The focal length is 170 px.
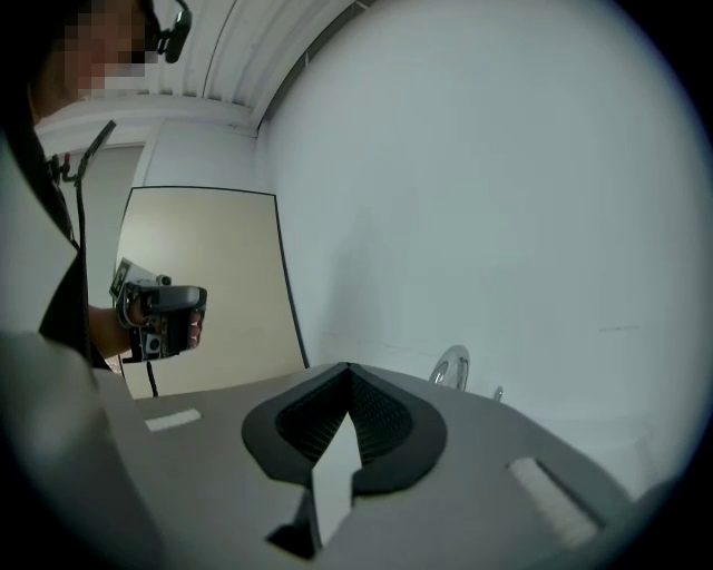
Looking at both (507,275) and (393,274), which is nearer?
(507,275)

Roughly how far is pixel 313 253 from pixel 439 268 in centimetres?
54.0

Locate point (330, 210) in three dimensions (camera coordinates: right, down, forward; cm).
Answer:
(-9.1, -27.9, 62.4)

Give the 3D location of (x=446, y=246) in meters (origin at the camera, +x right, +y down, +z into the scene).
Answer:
(0.208, -0.080, 0.344)

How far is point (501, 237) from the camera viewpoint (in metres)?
0.258

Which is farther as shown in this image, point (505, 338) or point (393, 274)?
point (393, 274)

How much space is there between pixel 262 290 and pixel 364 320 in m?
0.624

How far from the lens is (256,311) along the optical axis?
809 millimetres

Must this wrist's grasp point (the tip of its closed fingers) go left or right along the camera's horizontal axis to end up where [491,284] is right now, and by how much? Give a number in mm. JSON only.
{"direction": "right", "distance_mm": 285}

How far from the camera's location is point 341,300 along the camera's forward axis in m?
0.629

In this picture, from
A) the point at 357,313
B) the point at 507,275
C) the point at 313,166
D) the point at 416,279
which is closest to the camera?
the point at 507,275

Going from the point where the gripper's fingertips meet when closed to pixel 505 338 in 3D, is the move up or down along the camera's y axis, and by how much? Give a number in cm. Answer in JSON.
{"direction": "down", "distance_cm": 6.3}

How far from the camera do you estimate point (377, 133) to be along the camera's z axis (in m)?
0.425

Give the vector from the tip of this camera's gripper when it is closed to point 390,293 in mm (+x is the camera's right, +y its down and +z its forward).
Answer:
(112, -21, 361)

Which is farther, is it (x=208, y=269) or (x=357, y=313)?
(x=208, y=269)

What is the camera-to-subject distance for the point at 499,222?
0.842 ft

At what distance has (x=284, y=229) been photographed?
3.106 ft

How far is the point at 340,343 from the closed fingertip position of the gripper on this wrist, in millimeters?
595

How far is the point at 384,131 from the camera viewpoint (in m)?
0.405

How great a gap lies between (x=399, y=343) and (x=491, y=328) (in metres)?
0.248

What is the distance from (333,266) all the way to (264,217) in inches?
26.55

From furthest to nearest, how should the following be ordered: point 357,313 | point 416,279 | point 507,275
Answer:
point 357,313
point 416,279
point 507,275

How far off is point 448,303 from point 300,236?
72.2 centimetres

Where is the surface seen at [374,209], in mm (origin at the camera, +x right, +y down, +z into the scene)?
(63, -216, 474)

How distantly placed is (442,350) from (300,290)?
0.717m

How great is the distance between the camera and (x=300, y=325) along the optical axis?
0.915 m

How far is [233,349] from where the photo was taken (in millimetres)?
686
